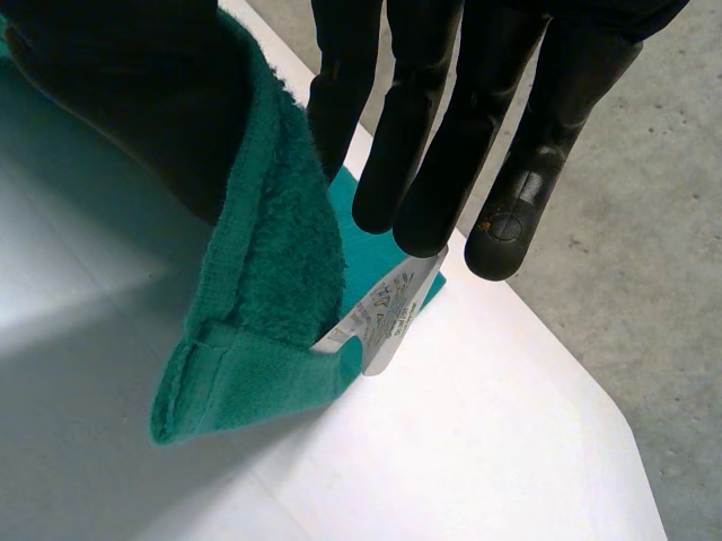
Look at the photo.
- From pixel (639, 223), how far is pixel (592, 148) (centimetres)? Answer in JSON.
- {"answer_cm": 11.7}
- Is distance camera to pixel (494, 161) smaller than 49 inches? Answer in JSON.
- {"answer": true}
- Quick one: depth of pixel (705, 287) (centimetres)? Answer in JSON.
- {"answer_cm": 57.4}
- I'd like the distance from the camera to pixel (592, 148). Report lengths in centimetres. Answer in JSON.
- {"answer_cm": 58.1}
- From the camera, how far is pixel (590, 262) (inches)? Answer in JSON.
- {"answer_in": 24.3}
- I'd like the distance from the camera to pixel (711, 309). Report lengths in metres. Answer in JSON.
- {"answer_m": 0.577}
